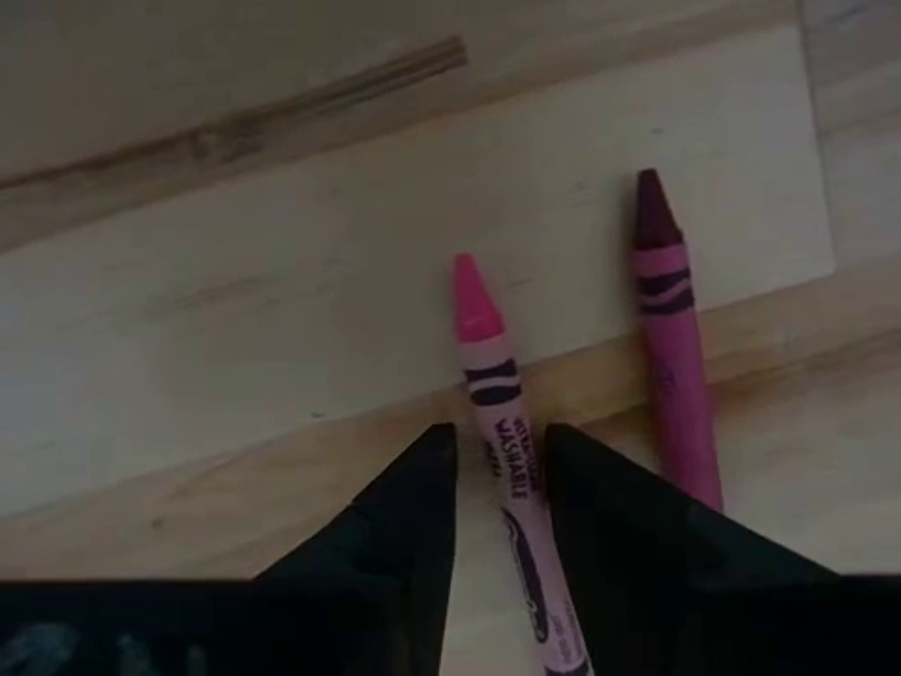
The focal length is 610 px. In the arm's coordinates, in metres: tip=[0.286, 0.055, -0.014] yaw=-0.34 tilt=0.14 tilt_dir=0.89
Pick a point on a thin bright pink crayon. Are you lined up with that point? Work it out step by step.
Thin bright pink crayon: pixel (496, 432)
Where the gripper would land: (507, 449)
Offset right in the picture ~ -0.003 m
Offset up in the picture ~ 0.005 m
Picture right, in the arm's axes = (cos(yaw), sin(yaw)) = (cos(-0.34), sin(-0.34)) = (0.943, -0.333)
Picture up, in the arm's axes = (-sin(yaw), cos(yaw)) = (0.333, 0.943)
Move = offset right * picture right + offset up * picture up = -0.003 * (0.943, -0.333) + 0.005 * (0.333, 0.943) = (-0.001, 0.006) m
New position = tip + move = (0.286, 0.055) + (-0.001, 0.006) = (0.285, 0.061) m
Distance to move = sqrt((-0.001)**2 + 0.006**2) = 0.006 m
Lined up (within 0.02 m)? 0.006 < 0.02, so yes
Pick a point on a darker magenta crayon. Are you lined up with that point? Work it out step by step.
Darker magenta crayon: pixel (672, 346)
Where the gripper would land: (507, 449)
Offset right in the picture ~ 0.026 m
Offset up in the picture ~ 0.021 m
Picture right, in the arm's axes = (cos(yaw), sin(yaw)) = (cos(-0.34), sin(-0.34)) = (0.943, -0.333)
Picture up, in the arm's axes = (-sin(yaw), cos(yaw)) = (0.333, 0.943)
Move = offset right * picture right + offset up * picture up = 0.026 * (0.943, -0.333) + 0.021 * (0.333, 0.943) = (0.032, 0.011) m
New position = tip + move = (0.286, 0.055) + (0.032, 0.011) = (0.318, 0.066) m
Distance to move = sqrt(0.032**2 + 0.011**2) = 0.034 m
Lined up (within 0.02 m)? 0.034 >= 0.02, so no
